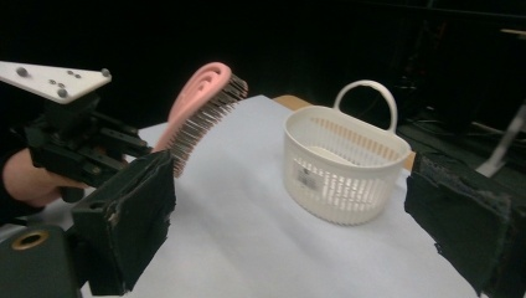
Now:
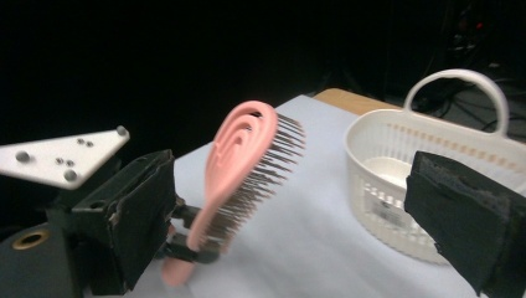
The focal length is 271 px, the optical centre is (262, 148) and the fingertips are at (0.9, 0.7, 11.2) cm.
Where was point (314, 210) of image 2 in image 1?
[255, 181]
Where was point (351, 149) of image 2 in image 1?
[289, 130]
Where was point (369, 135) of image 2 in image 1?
[306, 126]
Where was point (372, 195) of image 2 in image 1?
[298, 164]
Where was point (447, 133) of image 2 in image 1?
[360, 129]
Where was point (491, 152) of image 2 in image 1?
[386, 145]
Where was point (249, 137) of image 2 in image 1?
[209, 85]
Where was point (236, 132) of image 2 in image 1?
[201, 82]
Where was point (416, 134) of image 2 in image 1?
[340, 129]
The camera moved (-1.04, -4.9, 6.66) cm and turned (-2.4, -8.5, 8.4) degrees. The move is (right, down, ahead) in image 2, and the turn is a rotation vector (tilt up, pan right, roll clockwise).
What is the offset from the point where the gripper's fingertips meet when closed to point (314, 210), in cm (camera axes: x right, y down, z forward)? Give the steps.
Same point in image 1: (255, 181)
Lens distortion: small
Corrected for the turn = (255, 181) rotated by (2.4, 8.5, -8.4) degrees = (299, 167)
Parallax in y = 167 - 210 = -43 px
Pixels from centre = 167 - 148 = 19 px
Depth = (focal length * move down - pixels from centre * move ahead) / parallax = (271 * (-4.9) - 19 * 6.66) / (-43) = (-1327.9 - 126.54) / (-43) = -1454.44 / (-43) = 33.8 cm
Right of the camera = (x - centre x) * depth / focal length = (314 - 262) * 33.8 / 271 = 6.5 cm
Down from the camera = (y - centre y) * depth / focal length = (210 - 148) * 33.8 / 271 = 7.7 cm
Offset = (right, down, depth) - fingertips = (6.5, 7.7, 33.8) - (0.9, 0.7, 11.2) = (5.6, 7.0, 22.6) cm
Would the fingertips close on that exact spot? no
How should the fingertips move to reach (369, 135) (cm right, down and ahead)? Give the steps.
Same point in image 1: (306, 126)
Lens distortion: small
Corrected for the turn = (306, 126) rotated by (2.4, 8.5, -8.4) degrees = (344, 104)
Parallax in y = 104 - 135 = -31 px
Pixels from centre = 104 - 148 = -44 px
Depth = (focal length * move down - pixels from centre * move ahead) / parallax = (271 * (-4.9) - (-44) * 6.66) / (-31) = (-1327.9 - (-293.04)) / (-31) = -1034.86 / (-31) = 33.4 cm
Right of the camera = (x - centre x) * depth / focal length = (369 - 262) * 33.4 / 271 = 13.2 cm
Down from the camera = (y - centre y) * depth / focal length = (135 - 148) * 33.4 / 271 = -1.6 cm
Offset = (right, down, depth) - fingertips = (13.2, -1.6, 33.4) - (0.9, 0.7, 11.2) = (12.3, -2.3, 22.2) cm
Would the fingertips close on that exact spot? no
